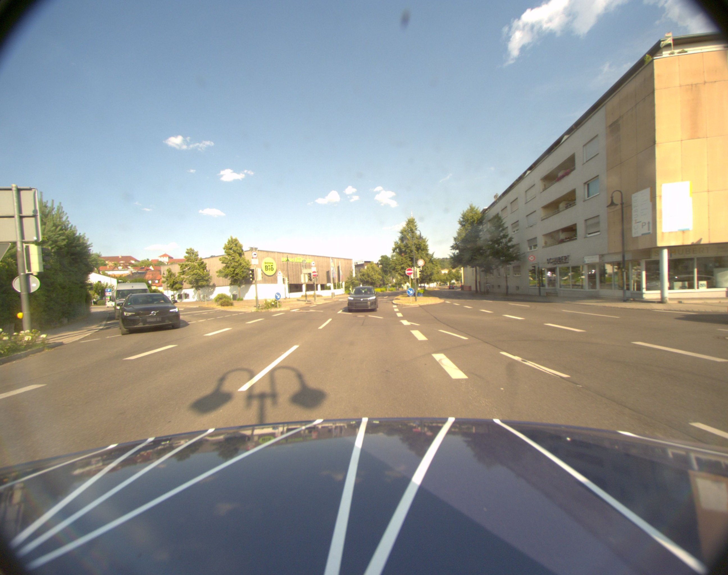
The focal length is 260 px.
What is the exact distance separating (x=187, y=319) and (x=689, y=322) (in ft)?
79.1

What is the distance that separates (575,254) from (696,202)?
25.1 ft

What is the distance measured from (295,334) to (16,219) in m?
9.80

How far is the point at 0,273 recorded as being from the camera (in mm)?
10272

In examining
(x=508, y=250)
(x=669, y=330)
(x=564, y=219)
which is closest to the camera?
(x=669, y=330)

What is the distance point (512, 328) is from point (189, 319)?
59.0 ft

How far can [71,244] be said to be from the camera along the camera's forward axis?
16.3 meters

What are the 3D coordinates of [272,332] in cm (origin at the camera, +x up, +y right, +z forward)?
(-166, -364, 1007)

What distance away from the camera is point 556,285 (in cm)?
2481

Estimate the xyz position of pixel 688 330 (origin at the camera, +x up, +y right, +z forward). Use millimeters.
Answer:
(-1236, 9892, 7829)

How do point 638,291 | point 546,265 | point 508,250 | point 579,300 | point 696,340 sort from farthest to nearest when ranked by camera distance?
point 508,250
point 546,265
point 579,300
point 638,291
point 696,340

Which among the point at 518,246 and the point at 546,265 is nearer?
the point at 546,265

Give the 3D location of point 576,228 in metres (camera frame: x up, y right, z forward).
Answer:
(5.46, 18.67, 22.57)

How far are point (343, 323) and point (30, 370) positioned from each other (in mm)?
9219

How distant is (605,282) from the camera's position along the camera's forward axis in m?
19.2

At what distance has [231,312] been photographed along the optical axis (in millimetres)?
19859

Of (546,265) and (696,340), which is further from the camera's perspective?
(546,265)

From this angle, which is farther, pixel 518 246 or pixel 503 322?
pixel 518 246

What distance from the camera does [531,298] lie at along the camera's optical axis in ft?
78.8

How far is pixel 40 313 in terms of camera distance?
39.1 feet

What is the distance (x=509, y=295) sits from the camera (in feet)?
98.4

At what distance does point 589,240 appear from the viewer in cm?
1896

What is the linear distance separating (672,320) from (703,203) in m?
8.62
